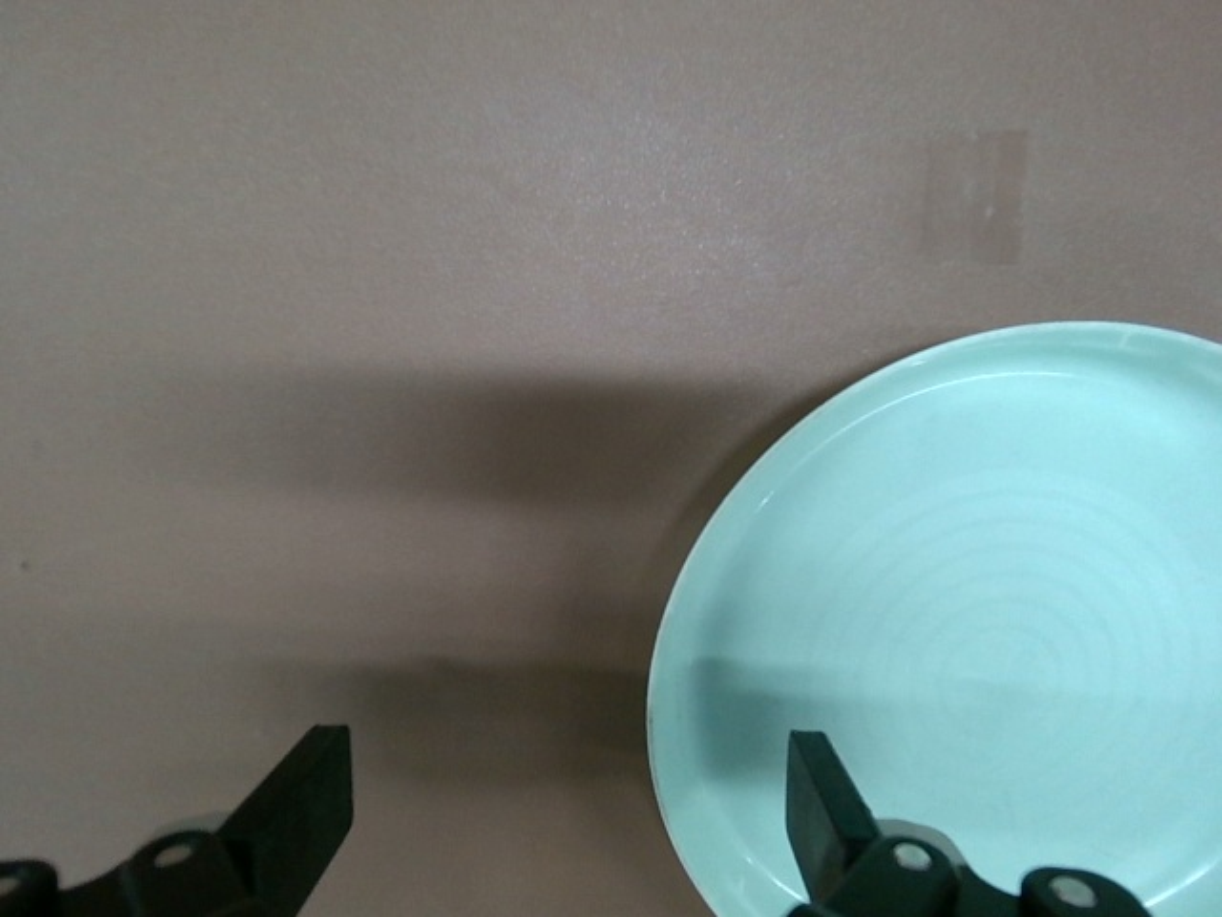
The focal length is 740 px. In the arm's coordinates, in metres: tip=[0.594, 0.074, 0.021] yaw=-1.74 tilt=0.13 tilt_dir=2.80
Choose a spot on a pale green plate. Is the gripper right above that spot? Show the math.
Pale green plate: at (961, 577)
Where the gripper would land: (579, 683)
Gap right in the image ≈ 0.097 m
Gap up in the image ≈ 0.028 m
Image right, in the arm's axes = (cos(yaw), sin(yaw)) = (cos(-1.74), sin(-1.74)) = (-0.168, -0.986)
Image up, in the arm's axes = (-sin(yaw), cos(yaw)) = (0.986, -0.168)
Move = gap right × image right + gap up × image up = 0.097 × (-0.168, -0.986) + 0.028 × (0.986, -0.168) = (0.011, -0.100) m
New position = tip + move = (0.594, 0.074) + (0.011, -0.100) = (0.605, -0.026) m
Distance to move = √(0.011² + (-0.100)²) = 0.101 m
Lined up (within 0.02 m)? 0.101 ≥ 0.02, so no
